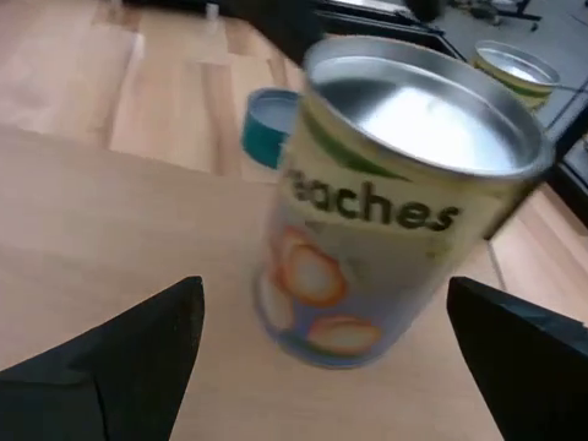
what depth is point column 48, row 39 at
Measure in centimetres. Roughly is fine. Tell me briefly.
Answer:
Somewhere near 36 cm.
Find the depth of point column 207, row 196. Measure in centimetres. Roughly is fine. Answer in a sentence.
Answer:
The camera is 21 cm from point column 207, row 196.
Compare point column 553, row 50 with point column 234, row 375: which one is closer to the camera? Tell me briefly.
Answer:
Looks like point column 234, row 375.
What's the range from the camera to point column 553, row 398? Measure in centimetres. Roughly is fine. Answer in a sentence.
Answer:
Point column 553, row 398 sits about 7 cm away.
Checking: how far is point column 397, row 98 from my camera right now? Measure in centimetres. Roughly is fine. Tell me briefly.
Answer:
Roughly 11 cm from the viewpoint.
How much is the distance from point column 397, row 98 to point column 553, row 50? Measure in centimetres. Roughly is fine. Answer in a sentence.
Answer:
It's about 420 cm.
